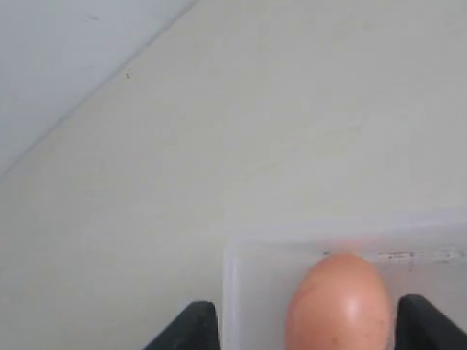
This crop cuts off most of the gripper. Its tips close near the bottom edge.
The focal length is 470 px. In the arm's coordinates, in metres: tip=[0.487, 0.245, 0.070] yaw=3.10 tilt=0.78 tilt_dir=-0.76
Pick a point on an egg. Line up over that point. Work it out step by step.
Egg: at (338, 326)
Spot straight below the gripper: (439, 306)
Gap right in the picture ≈ -0.021 m
Gap up in the picture ≈ -0.005 m
Picture right, in the arm's axes = (cos(yaw), sin(yaw)) = (cos(3.10), sin(3.10)) = (-0.999, 0.042)
Picture up, in the arm's axes = (-sin(yaw), cos(yaw)) = (-0.042, -0.999)
Move = gap right × picture right + gap up × picture up = -0.021 × (-0.999, 0.042) + (-0.005) × (-0.042, -0.999) = (0.021, 0.004) m
New position = tip + move = (0.487, 0.245) + (0.021, 0.004) = (0.508, 0.249) m
Distance to move = √(0.021² + 0.004²) = 0.021 m
Lined up to begin with (within 0.02 m)? 0.021 ≥ 0.02, so no
